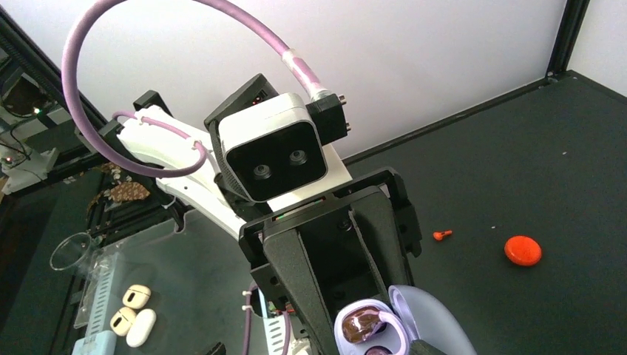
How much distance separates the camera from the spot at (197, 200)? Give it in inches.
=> 18.6 inches
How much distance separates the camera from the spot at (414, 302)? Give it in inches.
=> 4.9 inches
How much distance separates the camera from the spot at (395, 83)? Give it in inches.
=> 29.4 inches
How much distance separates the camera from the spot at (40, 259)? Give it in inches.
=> 33.7 inches
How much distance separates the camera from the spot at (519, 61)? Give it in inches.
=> 31.2 inches
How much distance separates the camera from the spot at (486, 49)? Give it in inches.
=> 29.3 inches
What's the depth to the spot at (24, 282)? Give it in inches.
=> 32.0 inches
